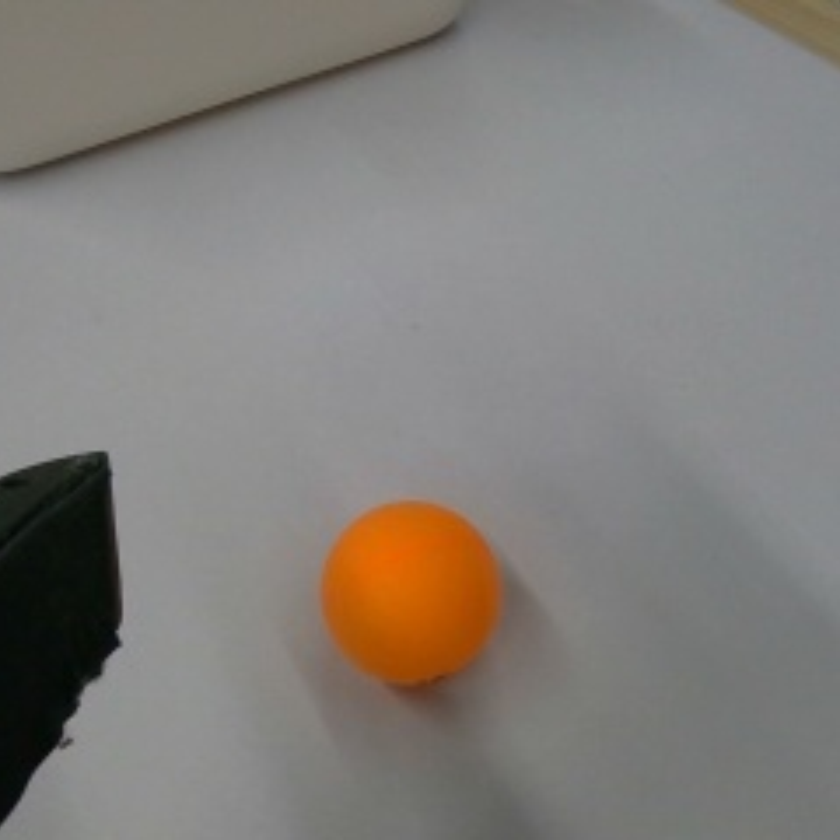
What's the orange ball's width? Answer in a sentence.
Answer:
The orange ball is approximately 4 centimetres in width.
